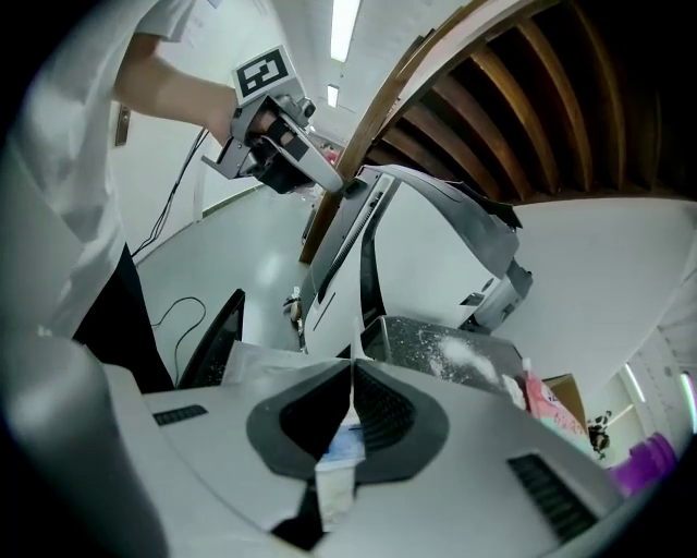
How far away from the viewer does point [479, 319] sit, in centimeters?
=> approx. 81.2 centimeters
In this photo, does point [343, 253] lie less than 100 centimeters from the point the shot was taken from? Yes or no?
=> yes
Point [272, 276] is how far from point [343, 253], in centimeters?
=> approx. 93.3 centimeters
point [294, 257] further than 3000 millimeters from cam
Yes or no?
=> no
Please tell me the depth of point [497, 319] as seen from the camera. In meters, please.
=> approx. 0.834 meters
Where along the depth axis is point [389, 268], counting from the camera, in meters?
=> approx. 0.438 meters
